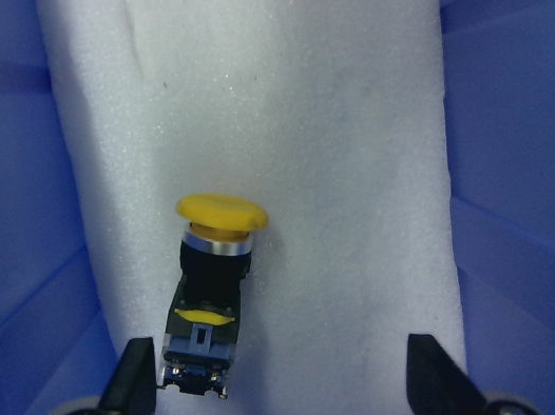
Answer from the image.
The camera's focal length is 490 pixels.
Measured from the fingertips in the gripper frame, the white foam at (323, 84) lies 2cm to the right, 9cm up and 7cm forward.
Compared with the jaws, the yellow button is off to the left.
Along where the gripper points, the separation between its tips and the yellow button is 4cm.
